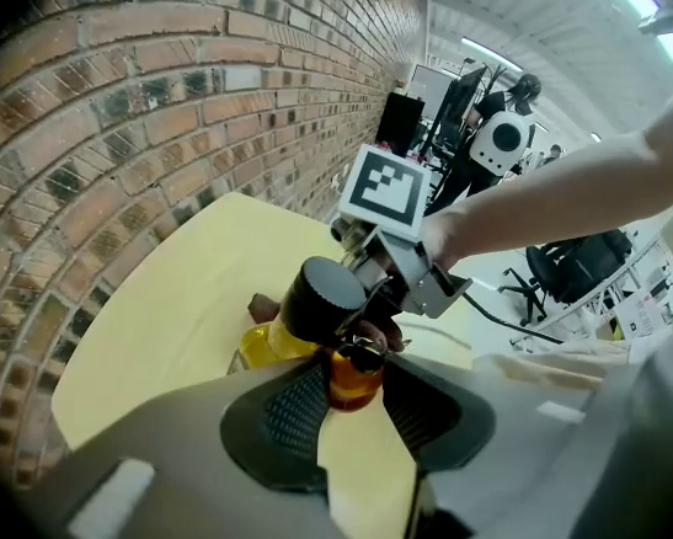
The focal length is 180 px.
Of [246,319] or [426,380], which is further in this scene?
[246,319]

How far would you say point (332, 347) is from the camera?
106 mm

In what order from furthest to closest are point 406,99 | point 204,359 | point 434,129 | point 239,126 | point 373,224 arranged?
point 434,129
point 406,99
point 239,126
point 204,359
point 373,224

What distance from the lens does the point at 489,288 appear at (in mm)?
1386

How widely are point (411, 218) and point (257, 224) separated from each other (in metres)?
0.327

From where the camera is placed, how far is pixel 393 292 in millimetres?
172

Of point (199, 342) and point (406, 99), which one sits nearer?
point (199, 342)

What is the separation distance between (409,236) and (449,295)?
0.263 feet

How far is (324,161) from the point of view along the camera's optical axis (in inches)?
36.39

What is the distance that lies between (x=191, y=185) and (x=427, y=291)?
18.45 inches

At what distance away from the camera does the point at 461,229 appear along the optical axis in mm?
174

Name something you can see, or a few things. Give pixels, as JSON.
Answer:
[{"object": "bottle", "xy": [281, 332]}]

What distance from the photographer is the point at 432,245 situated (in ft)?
0.571

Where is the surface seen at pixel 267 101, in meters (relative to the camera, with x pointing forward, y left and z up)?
(0.383, 0.195, 0.447)

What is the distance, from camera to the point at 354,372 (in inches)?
4.05

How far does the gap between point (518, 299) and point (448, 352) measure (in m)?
1.980

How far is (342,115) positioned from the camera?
839 millimetres

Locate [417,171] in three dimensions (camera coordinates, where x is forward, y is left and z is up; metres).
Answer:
(0.132, -0.065, 0.080)
